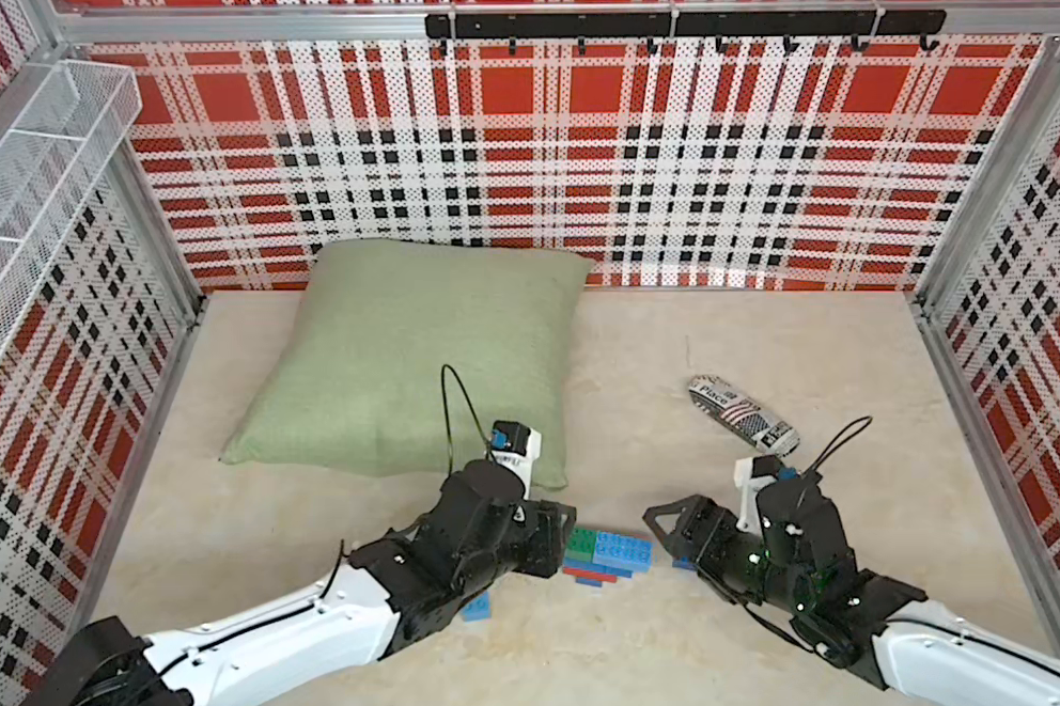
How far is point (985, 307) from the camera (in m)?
1.153
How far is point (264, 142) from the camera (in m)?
1.066
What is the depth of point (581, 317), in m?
1.171
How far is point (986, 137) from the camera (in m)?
1.060
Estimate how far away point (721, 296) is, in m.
1.278
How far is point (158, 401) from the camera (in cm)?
117.1
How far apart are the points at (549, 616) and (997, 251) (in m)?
0.817
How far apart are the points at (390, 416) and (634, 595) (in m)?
0.360
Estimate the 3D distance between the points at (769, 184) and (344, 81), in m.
0.611
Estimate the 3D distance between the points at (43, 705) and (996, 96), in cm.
118.5
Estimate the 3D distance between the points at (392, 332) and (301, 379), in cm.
12.7
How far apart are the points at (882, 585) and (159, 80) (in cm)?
99.8
